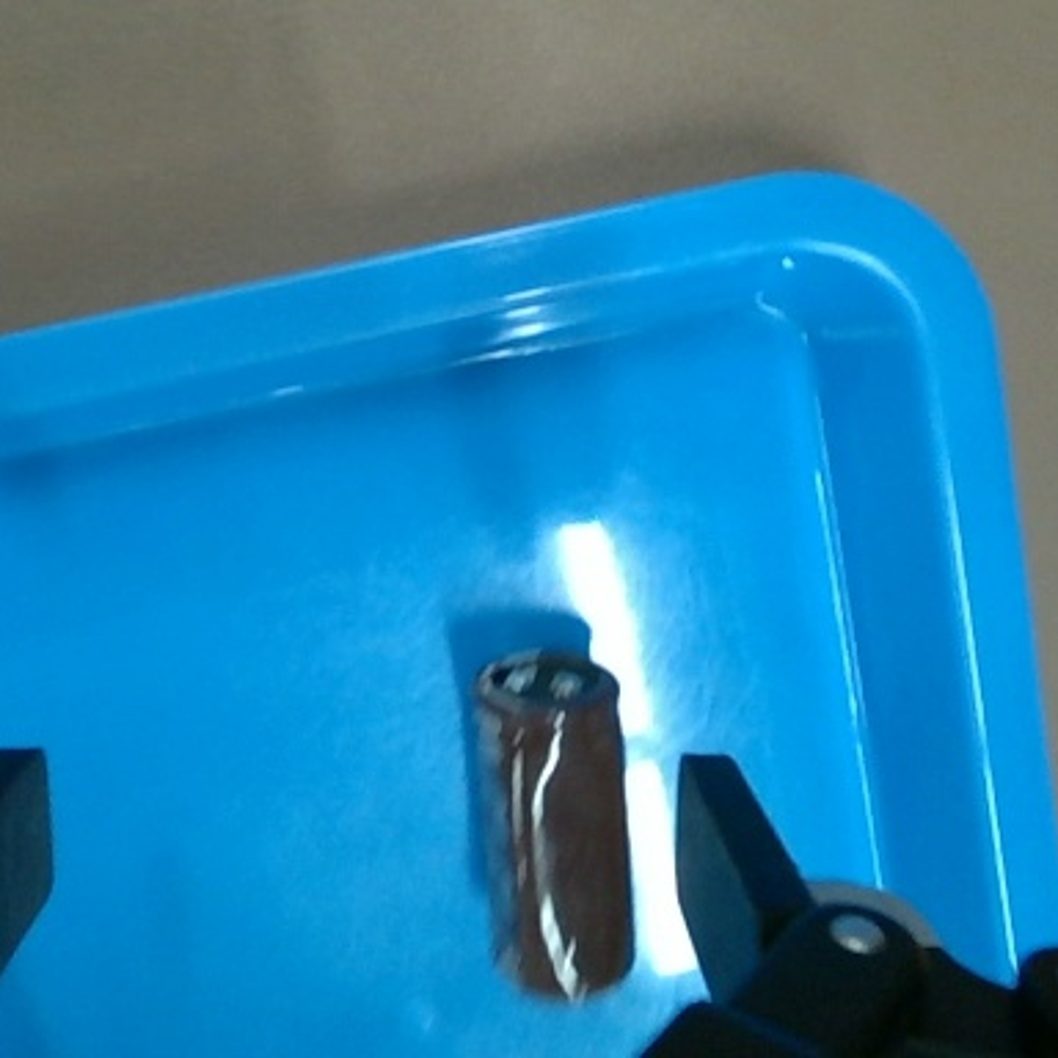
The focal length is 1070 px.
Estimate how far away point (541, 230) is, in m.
0.18
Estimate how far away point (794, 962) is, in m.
0.10
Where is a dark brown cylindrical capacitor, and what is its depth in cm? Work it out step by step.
Position in the image: (546, 706)
Endpoints: (543, 650), (566, 1000)
Size in pixels = sqrt((566 - 543)^2 + (1000 - 650)^2) = 351 px
Actual size ≈ 6.8 cm
Distance from the camera = focal length * actual size / size in pixels = 1070 * 6.8 / 351 = 20.7 cm
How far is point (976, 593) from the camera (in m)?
0.20
